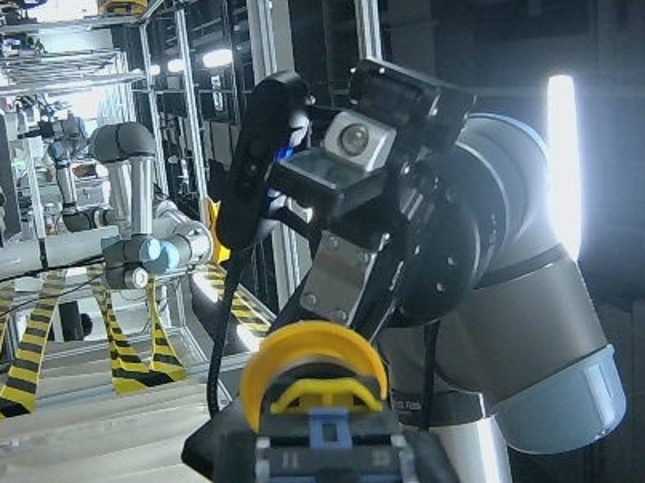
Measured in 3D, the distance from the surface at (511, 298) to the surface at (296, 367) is 26.9 centimetres.
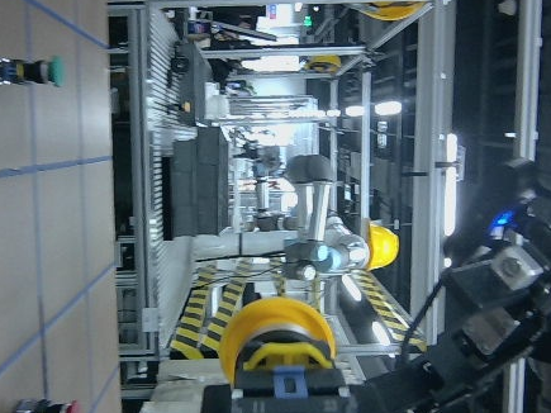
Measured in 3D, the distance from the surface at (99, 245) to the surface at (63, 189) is 25.5 centimetres.
